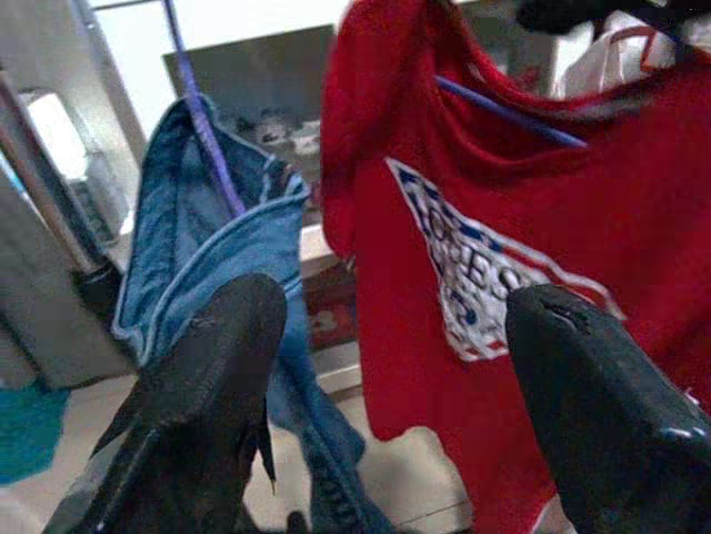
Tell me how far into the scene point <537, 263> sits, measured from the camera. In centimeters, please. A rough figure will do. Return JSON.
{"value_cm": 33}

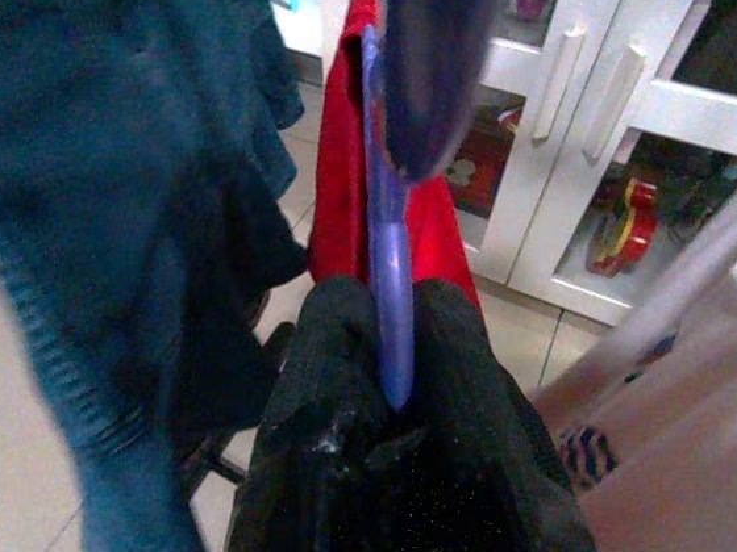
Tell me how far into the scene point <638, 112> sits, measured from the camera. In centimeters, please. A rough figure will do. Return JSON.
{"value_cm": 63}

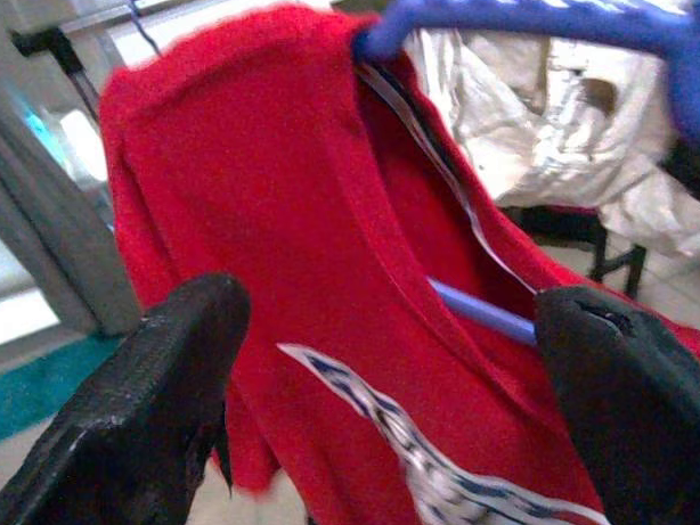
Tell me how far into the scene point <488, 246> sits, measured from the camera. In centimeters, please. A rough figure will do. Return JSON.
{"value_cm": 13}

